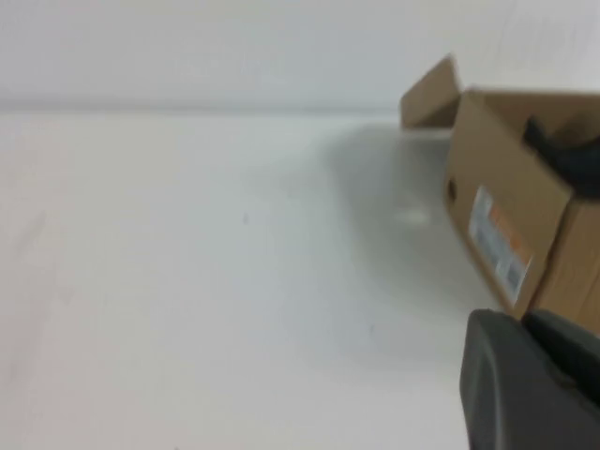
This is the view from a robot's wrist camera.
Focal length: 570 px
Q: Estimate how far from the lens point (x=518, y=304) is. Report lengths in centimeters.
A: ~42.9 centimeters
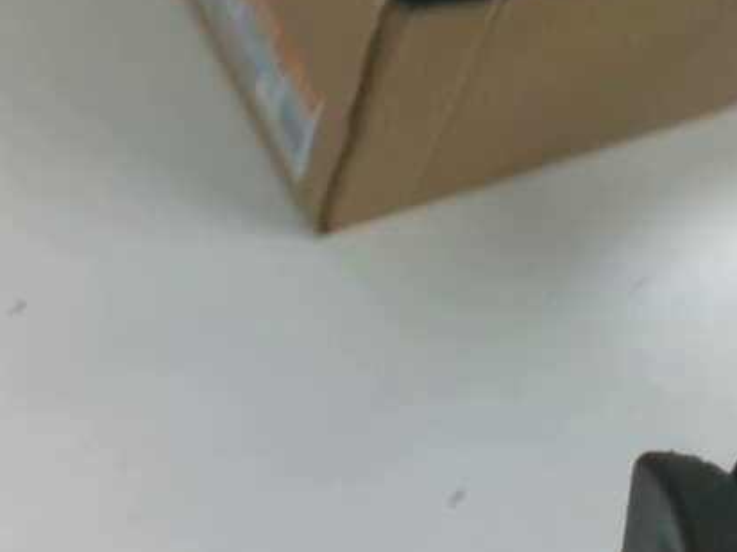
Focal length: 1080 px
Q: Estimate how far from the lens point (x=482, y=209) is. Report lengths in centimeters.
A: ~42.8 centimeters
